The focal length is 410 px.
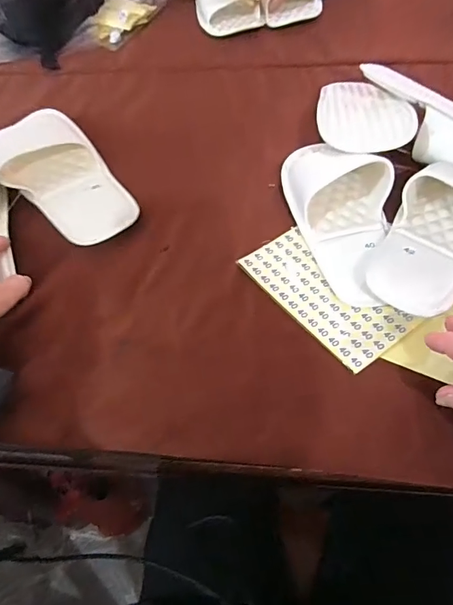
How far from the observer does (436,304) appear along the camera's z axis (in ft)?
1.17

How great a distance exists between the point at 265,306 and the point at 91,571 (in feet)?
3.08

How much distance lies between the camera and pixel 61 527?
3.217 feet

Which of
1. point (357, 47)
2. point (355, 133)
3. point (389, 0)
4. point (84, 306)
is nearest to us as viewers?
point (84, 306)

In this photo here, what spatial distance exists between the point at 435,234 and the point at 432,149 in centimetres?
10.6

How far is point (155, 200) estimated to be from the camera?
0.51 meters

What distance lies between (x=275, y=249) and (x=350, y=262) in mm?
79

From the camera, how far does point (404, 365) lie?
0.36m

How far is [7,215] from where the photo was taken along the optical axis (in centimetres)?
50.0

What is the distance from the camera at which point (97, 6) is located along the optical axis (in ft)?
2.60

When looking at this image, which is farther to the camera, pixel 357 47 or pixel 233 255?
pixel 357 47

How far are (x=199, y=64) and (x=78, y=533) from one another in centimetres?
106.1

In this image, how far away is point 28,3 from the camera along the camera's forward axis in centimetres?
72.3

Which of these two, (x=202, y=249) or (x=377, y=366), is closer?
(x=377, y=366)

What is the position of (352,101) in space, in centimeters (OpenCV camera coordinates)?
(15.2, -23.4, 53.5)

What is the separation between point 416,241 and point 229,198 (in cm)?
20.8

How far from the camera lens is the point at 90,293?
43.0 cm

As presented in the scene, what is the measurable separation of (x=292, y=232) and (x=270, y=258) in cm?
4.3

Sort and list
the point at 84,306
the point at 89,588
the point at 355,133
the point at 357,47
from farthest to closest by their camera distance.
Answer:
the point at 89,588, the point at 357,47, the point at 355,133, the point at 84,306

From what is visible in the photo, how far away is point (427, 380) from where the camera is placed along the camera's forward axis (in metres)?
0.34

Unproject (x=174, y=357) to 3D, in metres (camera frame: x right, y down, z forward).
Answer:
(-0.047, 0.052, 0.375)

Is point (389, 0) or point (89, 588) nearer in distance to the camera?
point (389, 0)

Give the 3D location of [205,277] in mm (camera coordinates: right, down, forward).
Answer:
(-22, -23, 435)
